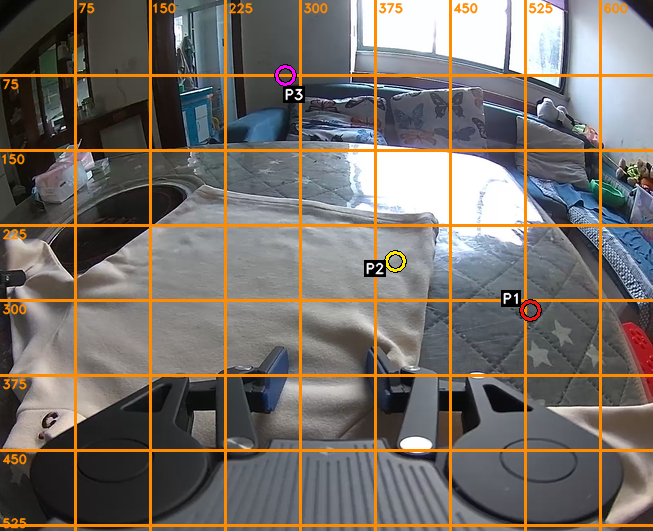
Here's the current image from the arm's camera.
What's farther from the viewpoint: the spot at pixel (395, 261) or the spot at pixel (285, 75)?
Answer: The spot at pixel (285, 75)
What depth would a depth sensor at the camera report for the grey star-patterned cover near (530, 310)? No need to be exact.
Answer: About 20cm
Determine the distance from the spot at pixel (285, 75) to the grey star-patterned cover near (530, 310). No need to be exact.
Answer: About 213cm
